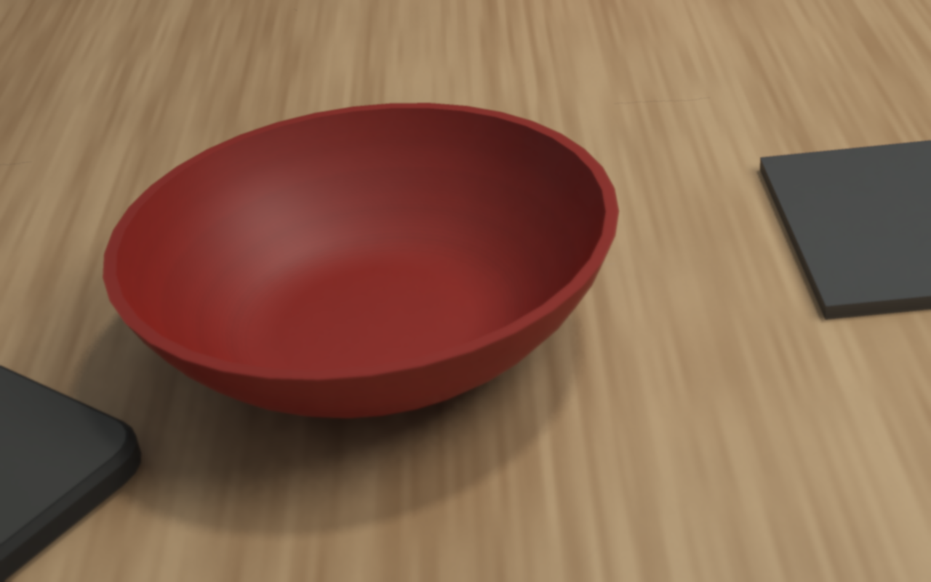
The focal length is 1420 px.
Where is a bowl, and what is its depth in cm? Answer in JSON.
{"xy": [363, 256], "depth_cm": 36.7}
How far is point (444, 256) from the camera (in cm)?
36.3
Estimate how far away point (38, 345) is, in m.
0.354
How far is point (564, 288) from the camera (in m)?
0.296
